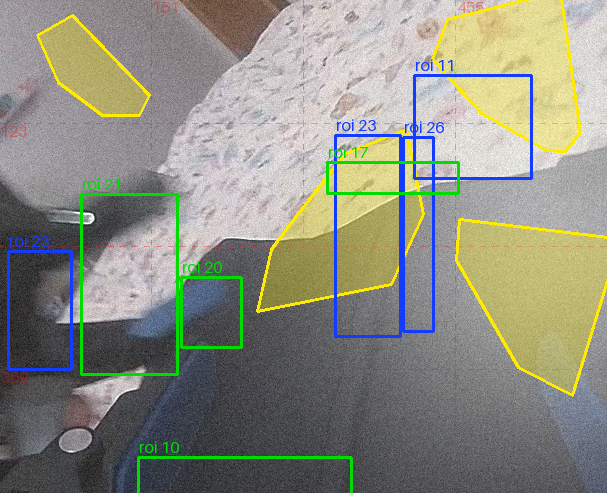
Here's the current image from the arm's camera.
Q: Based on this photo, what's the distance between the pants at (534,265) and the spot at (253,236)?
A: Roughly 33.5 cm
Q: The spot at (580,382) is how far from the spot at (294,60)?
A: Roughly 86.1 cm
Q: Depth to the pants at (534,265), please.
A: Roughly 13.4 cm
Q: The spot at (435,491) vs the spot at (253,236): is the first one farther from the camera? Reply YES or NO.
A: NO
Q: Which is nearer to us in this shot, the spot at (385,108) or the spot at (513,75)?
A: The spot at (513,75)
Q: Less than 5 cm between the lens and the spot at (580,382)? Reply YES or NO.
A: NO
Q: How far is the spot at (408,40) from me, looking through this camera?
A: Roughly 43.2 cm
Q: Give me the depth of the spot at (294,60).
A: Roughly 85.2 cm
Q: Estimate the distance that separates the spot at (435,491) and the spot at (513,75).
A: Roughly 24.2 cm
